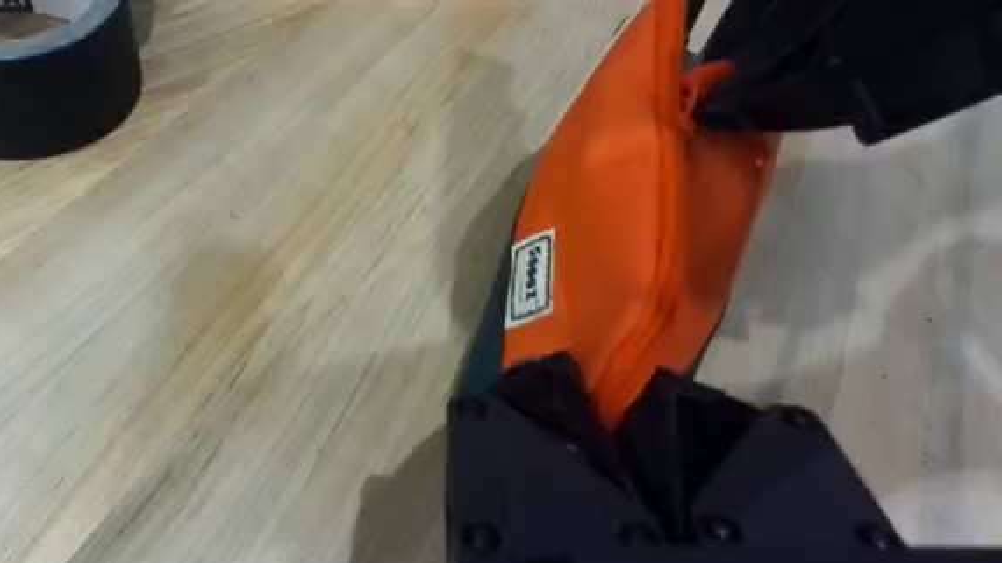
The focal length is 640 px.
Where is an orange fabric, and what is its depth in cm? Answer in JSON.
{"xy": [644, 193], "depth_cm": 21.1}
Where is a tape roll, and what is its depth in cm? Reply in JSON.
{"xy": [21, 97], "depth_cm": 22.8}
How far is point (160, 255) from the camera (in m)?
0.247
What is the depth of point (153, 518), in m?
0.203
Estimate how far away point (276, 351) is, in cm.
24.0
